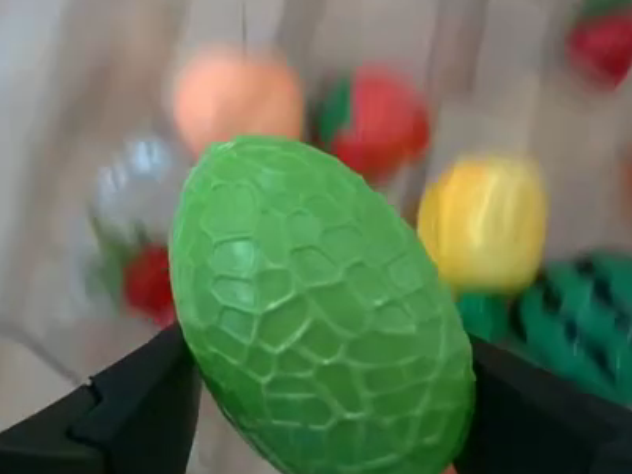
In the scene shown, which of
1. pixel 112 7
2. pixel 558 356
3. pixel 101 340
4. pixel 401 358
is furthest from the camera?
pixel 112 7

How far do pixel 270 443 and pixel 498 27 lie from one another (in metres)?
0.252

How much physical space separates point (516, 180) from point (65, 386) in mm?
203

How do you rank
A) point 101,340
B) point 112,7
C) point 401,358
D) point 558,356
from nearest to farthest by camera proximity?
point 401,358 < point 558,356 < point 101,340 < point 112,7

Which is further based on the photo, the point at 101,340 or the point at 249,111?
the point at 101,340

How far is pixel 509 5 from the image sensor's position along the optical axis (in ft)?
0.890

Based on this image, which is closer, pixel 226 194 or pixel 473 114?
pixel 226 194

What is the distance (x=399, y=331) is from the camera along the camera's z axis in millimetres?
78

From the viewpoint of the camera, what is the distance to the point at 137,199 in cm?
22.9

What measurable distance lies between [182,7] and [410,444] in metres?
0.237

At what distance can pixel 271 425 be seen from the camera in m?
0.080

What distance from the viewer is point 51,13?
23.9cm

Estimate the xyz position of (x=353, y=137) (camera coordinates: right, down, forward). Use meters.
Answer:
(0.014, -0.038, 0.199)

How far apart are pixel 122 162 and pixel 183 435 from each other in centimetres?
17.4

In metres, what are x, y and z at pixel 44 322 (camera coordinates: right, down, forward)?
(-0.120, 0.038, 0.214)

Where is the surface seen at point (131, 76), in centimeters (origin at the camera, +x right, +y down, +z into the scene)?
(-8.9, -7.7, 23.9)

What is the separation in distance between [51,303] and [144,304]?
0.183 ft

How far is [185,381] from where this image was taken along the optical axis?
86 mm

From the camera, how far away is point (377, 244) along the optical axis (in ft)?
0.270

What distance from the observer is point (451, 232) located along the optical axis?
195mm

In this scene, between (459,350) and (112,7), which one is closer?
(459,350)

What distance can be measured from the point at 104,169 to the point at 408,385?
196 millimetres

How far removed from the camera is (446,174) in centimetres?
20.8
